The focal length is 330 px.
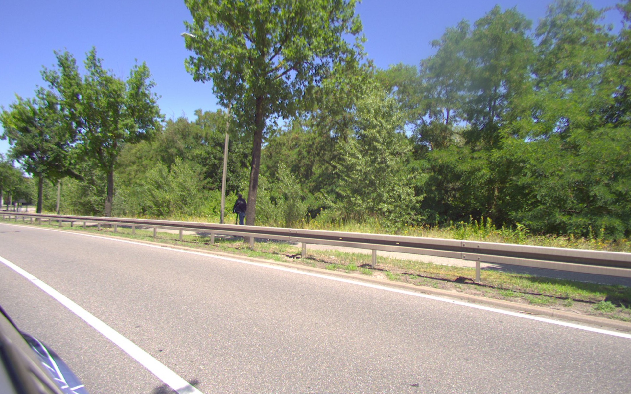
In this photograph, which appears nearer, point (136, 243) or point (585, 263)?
point (585, 263)

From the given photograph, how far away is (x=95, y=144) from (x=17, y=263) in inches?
430

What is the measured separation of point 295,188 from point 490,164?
9.90 meters

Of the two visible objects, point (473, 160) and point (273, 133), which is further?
point (473, 160)

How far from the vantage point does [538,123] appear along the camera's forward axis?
1336cm

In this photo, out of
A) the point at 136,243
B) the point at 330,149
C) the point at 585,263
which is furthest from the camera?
the point at 330,149

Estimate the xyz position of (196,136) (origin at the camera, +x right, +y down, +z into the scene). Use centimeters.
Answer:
(-1280, -642, 3665)

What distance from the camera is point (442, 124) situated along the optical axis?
823 inches

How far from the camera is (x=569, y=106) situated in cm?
1271

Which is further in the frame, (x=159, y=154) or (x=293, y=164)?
(x=159, y=154)

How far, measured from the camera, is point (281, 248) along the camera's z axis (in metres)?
9.77

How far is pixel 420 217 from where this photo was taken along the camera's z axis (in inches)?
752

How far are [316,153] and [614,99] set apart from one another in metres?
15.2

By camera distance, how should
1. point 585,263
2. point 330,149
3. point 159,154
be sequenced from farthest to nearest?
point 159,154, point 330,149, point 585,263

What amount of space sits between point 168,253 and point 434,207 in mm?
14761

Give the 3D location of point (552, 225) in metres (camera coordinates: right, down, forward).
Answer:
(10.03, 1.18, 13.57)

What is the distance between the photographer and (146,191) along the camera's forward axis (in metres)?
33.9

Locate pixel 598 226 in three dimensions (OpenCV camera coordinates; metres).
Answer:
(9.47, 0.96, 10.78)

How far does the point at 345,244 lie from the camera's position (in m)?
6.88

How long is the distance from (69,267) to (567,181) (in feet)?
49.6

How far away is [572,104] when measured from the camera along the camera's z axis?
1261cm

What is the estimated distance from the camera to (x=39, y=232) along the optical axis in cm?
1739

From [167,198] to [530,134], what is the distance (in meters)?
26.3
